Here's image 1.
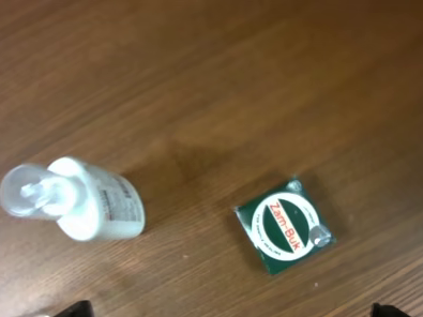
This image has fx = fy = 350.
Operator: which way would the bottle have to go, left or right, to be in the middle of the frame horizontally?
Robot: Right
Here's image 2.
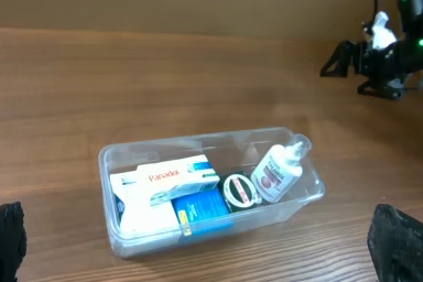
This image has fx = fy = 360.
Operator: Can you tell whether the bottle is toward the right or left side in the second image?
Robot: Right
